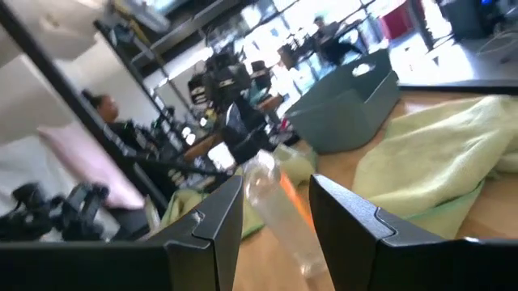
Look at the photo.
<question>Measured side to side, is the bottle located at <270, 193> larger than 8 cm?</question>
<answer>no</answer>
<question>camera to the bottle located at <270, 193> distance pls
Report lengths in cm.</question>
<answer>28.4 cm</answer>
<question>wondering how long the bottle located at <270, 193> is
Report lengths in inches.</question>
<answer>6.4 in</answer>
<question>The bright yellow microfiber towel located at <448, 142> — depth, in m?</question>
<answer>0.322 m</answer>
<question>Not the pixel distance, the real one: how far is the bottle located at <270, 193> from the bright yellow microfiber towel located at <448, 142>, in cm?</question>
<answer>23.2 cm</answer>
